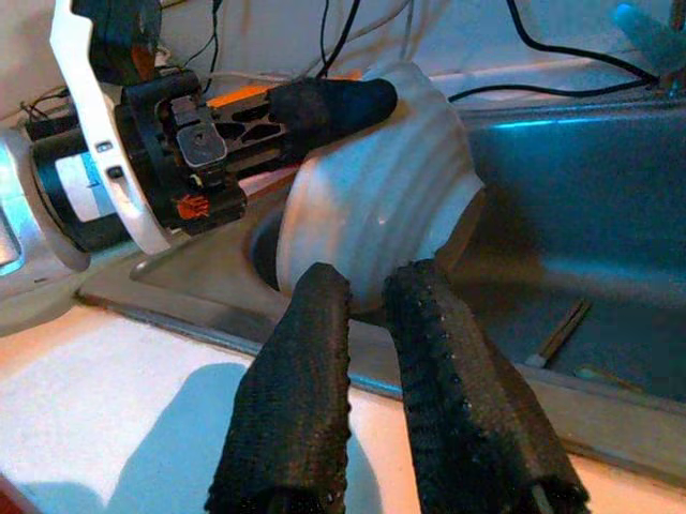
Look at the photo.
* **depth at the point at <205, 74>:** 75.4cm
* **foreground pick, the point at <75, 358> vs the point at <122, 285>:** the point at <75, 358>
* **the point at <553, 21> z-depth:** 44.1cm
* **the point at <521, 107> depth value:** 45.9cm
